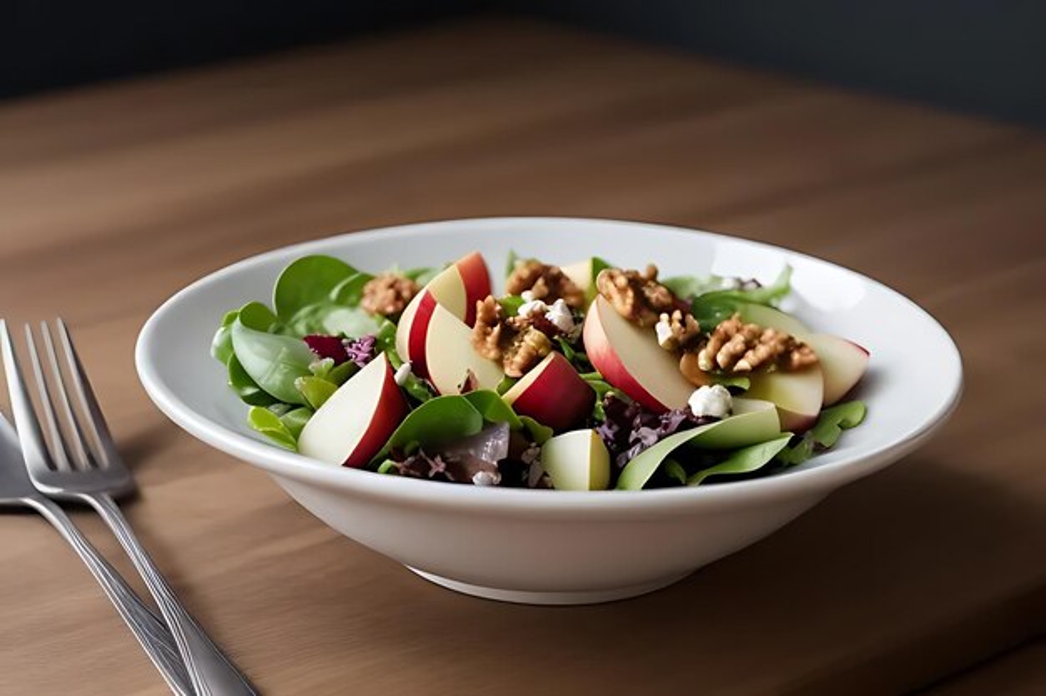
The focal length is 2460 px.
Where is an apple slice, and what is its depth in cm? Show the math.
Pixel: (443, 294)
Endpoints: (400, 356), (482, 256)
Size in pixels = sqrt((482 - 400)^2 + (356 - 256)^2) = 129 px
Physical size ≈ 4.0 cm
Depth = focal length * physical size / size in pixels = 2460 * 4.0 / 129 = 76.3 cm
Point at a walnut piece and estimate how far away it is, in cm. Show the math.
Pixel: (752, 349)
Endpoints: (680, 364), (816, 354)
Size in pixels = sqrt((816 - 680)^2 + (364 - 354)^2) = 136 px
Physical size ≈ 3.9 cm
Depth = focal length * physical size / size in pixels = 2460 * 3.9 / 136 = 70.5 cm
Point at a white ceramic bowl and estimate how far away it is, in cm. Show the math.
Pixel: (563, 519)
Endpoints: (176, 419), (951, 406)
Size in pixels = sqrt((951 - 176)^2 + (419 - 406)^2) = 775 px
Physical size ≈ 21.1 cm
Depth = focal length * physical size / size in pixels = 2460 * 21.1 / 775 = 67.0 cm
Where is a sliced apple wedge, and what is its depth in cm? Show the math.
Pixel: (822, 344)
Endpoints: (749, 304), (859, 379)
Size in pixels = sqrt((859 - 749)^2 + (379 - 304)^2) = 133 px
Physical size ≈ 4.0 cm
Depth = focal length * physical size / size in pixels = 2460 * 4.0 / 133 = 74.0 cm
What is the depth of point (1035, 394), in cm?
85.2
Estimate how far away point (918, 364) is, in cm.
72.7
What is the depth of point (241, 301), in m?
0.79
